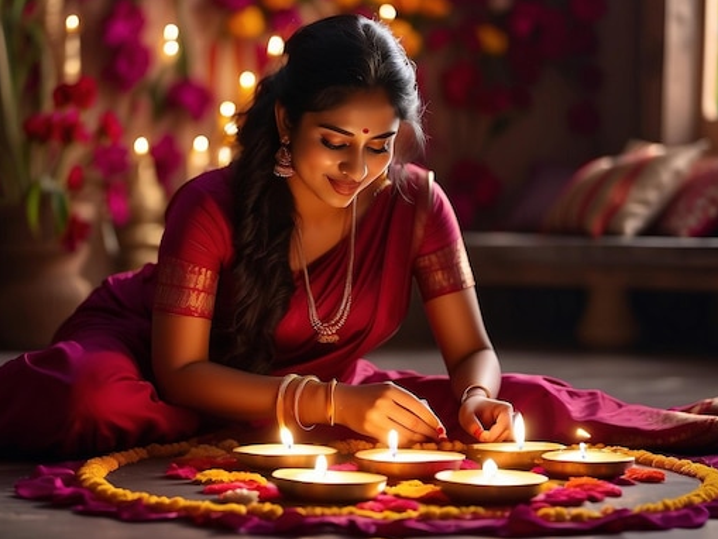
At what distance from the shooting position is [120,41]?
569 cm

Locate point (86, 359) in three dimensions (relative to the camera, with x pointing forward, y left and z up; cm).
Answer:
(266, 53, -17)

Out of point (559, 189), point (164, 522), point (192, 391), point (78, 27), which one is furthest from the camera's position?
point (559, 189)

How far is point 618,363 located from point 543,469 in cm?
251

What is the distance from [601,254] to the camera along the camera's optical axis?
5391mm

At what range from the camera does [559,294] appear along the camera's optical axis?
6567 mm

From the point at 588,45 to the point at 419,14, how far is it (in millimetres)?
821

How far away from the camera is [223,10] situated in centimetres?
608

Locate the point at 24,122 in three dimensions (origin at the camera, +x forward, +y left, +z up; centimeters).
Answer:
(495, 121, 53)

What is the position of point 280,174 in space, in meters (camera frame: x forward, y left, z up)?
(2.66, 0.15, 0.18)

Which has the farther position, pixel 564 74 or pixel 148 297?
pixel 564 74

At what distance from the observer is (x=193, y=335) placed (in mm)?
2613

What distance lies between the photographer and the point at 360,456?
2.39 meters

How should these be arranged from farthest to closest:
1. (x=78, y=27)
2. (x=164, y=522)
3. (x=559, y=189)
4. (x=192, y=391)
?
(x=559, y=189) > (x=78, y=27) > (x=192, y=391) > (x=164, y=522)

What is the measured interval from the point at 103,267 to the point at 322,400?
3.49 m

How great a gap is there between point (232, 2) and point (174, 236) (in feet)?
11.5

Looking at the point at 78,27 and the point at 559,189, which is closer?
the point at 78,27

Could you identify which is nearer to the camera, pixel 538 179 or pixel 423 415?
pixel 423 415

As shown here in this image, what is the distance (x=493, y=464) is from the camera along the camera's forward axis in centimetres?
217

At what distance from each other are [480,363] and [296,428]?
1.27ft

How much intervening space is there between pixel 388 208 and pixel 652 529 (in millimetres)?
1019

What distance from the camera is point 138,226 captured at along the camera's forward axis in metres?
5.56

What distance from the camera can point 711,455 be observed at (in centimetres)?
278
